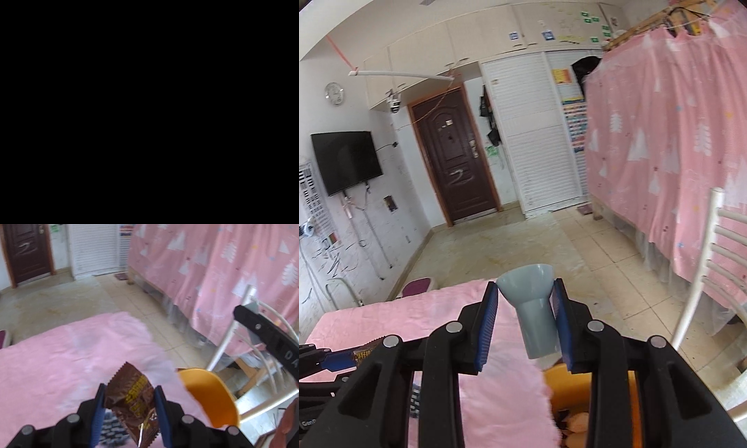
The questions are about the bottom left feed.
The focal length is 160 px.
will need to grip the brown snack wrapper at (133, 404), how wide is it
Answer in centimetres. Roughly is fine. 3 centimetres
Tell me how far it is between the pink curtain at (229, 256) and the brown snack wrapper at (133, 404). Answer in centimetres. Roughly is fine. 126 centimetres
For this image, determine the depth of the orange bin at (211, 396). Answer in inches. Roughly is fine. 16 inches
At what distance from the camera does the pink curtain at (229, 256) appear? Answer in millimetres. 809 millimetres
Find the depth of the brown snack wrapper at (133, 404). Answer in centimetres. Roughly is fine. 10 centimetres
